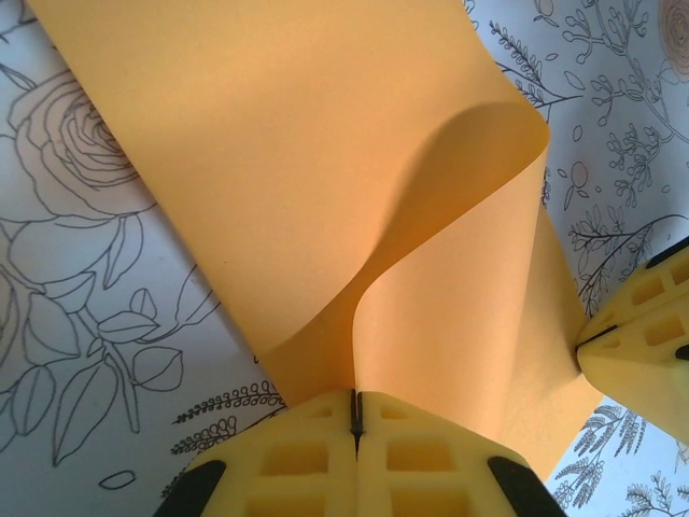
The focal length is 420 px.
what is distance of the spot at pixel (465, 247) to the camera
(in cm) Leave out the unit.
10.8

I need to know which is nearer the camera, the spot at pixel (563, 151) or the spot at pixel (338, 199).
spot at pixel (338, 199)

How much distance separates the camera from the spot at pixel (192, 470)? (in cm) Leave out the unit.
6.1

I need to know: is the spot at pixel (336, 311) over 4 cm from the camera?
Yes

